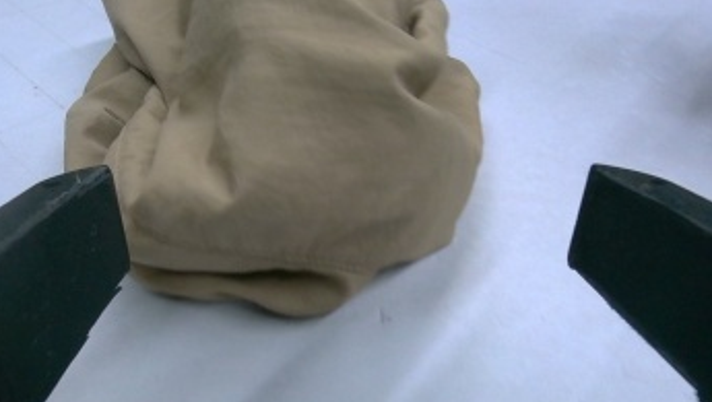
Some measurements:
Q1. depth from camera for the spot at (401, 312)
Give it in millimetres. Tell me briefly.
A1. 181 mm.

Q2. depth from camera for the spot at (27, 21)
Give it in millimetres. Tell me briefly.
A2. 248 mm.

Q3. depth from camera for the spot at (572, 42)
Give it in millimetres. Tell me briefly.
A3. 349 mm.

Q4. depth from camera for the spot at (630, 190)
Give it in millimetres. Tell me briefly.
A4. 76 mm.

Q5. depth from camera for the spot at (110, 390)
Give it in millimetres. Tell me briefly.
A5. 141 mm.

